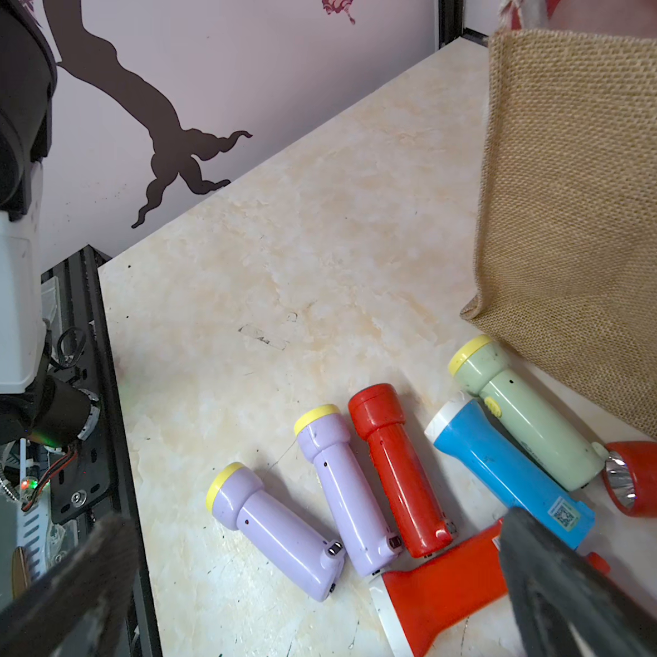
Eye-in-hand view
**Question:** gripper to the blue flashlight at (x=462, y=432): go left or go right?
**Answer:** Right

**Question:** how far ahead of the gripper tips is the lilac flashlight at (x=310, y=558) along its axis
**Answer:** Around 4.5 in

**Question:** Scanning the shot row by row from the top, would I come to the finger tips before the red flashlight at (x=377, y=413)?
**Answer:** No

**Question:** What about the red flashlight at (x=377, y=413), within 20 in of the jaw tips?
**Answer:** Yes

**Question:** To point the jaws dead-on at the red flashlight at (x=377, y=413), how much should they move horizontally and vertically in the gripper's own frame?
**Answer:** 1.9 in right; 4.5 in down

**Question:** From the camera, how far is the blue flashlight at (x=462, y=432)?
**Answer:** Around 11.2 in

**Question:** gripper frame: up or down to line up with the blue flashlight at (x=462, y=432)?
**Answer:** Down

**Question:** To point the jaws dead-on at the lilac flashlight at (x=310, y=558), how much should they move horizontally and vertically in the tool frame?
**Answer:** 0.3 in left; 7.3 in down

